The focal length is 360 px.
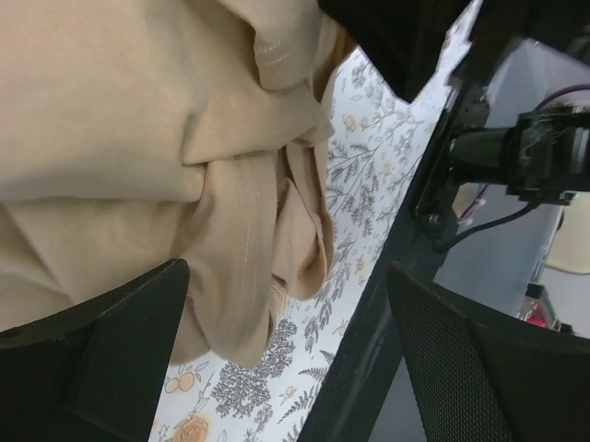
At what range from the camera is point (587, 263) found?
3.103 feet

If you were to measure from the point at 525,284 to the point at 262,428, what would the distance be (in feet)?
2.104

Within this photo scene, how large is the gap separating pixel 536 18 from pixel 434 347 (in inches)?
4.32

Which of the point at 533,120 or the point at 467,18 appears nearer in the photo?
the point at 533,120

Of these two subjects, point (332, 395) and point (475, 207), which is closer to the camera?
point (332, 395)

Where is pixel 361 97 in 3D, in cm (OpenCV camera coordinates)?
(6.3, -10.9, 30.9)

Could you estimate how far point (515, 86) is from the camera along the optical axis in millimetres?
520

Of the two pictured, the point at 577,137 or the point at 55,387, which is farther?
the point at 577,137

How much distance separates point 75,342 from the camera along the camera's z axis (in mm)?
73

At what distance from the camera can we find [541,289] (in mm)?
729

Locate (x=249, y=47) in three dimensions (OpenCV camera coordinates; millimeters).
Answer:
(-15, -71, 144)

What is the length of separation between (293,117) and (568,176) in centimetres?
27.5

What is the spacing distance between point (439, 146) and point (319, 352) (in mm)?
255

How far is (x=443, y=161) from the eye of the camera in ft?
1.308

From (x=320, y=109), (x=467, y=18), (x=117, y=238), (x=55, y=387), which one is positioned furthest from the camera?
(x=467, y=18)

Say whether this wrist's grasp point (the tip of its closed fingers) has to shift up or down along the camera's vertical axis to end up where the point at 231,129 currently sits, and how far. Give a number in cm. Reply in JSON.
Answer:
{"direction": "up", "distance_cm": 5.7}

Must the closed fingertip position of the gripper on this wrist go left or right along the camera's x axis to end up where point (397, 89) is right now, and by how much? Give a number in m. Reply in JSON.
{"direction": "right", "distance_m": 0.052}

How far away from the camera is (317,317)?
31.3cm

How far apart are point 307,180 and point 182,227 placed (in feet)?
0.338

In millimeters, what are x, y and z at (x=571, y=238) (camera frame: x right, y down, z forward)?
(790, 38, 995)

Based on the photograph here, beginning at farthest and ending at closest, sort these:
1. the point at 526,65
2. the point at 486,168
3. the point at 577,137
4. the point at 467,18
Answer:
1. the point at 526,65
2. the point at 467,18
3. the point at 486,168
4. the point at 577,137

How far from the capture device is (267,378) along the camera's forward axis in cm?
28.5

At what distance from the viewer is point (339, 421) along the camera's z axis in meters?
0.357

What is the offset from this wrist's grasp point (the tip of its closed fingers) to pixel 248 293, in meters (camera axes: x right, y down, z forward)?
(-0.017, 0.014, 0.018)

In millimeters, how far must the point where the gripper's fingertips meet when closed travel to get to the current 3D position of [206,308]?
44

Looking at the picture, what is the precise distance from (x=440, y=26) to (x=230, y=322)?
14.5 centimetres

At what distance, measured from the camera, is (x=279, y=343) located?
28.8 centimetres
